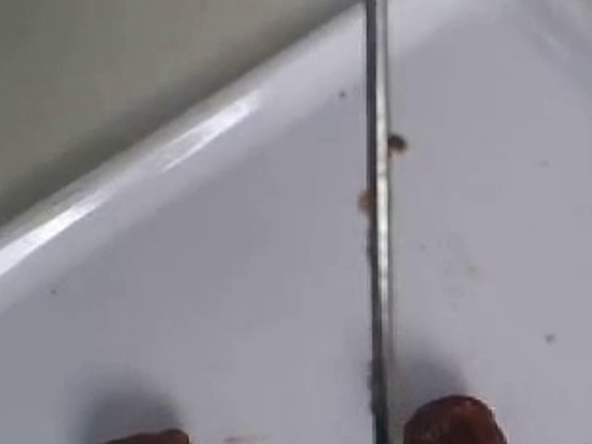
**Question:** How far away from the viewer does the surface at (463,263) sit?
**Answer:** 27cm

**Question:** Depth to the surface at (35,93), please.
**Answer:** 33cm

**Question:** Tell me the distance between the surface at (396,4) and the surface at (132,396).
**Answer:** 15cm

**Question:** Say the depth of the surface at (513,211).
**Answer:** 27cm

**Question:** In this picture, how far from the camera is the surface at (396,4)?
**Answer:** 30cm

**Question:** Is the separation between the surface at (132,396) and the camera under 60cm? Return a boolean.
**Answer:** true

